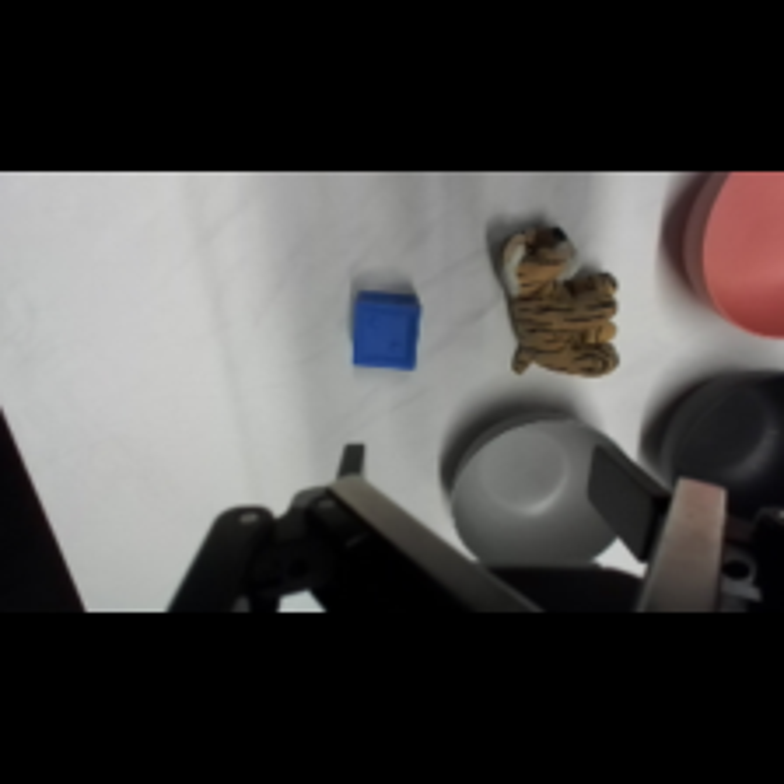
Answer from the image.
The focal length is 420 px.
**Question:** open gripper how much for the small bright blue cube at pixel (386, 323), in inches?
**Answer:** I'd estimate 2.1 inches.

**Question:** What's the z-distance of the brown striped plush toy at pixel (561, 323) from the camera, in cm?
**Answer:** Roughly 34.6 centimeters from the viewpoint.

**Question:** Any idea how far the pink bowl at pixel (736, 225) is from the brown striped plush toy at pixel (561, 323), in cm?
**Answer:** They're about 19.1 centimeters apart.

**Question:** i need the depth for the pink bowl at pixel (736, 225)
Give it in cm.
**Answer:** Close to 37.3 centimeters.

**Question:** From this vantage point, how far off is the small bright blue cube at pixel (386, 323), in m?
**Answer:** Depth: 0.360 meters.

